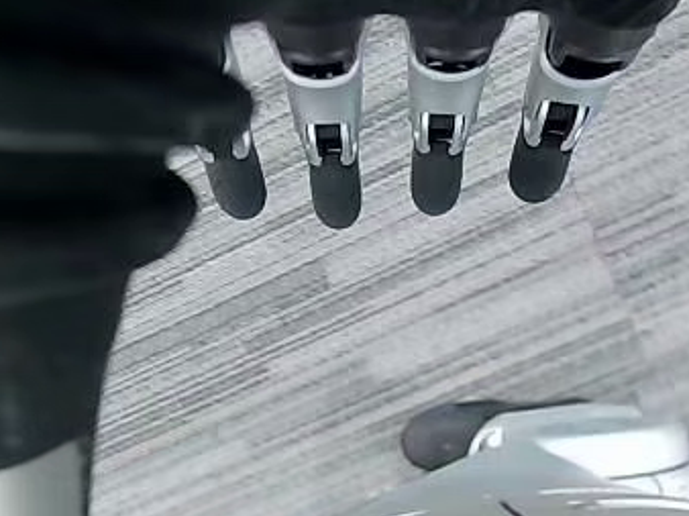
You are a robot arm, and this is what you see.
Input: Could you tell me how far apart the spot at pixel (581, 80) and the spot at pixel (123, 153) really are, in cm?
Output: around 11.1 cm
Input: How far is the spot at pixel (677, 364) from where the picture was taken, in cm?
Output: around 54.6 cm
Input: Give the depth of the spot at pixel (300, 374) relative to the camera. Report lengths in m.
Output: around 0.570 m
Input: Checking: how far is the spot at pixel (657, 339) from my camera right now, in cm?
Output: around 54.9 cm
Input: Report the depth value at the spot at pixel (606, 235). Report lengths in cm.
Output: around 55.9 cm
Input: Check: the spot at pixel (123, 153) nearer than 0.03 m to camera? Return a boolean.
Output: false
